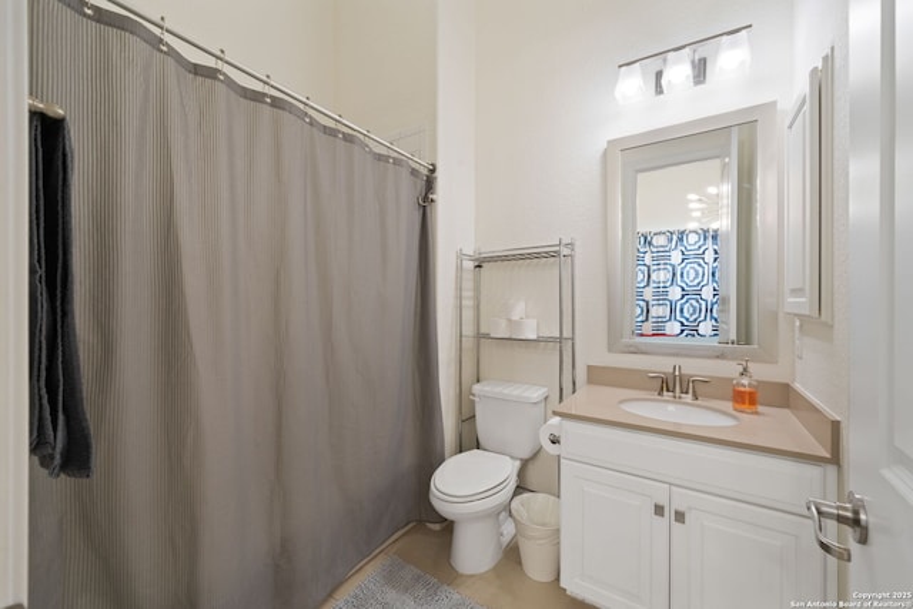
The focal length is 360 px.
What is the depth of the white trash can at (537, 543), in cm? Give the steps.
Opposite edges: (536, 492), (536, 581)
Real size ≈ 38.4 cm
Apparent size = 581 - 492 = 89 px
Depth = focal length × real size / apparent size = 360 × 38.4 / 89 = 155.3 cm
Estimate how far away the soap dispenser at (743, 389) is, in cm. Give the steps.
Opposite edges: (745, 359), (745, 413)
Real size ≈ 20.5 cm
Apparent size = 413 - 359 = 54 px
Depth = focal length × real size / apparent size = 360 × 20.5 / 54 = 136.7 cm
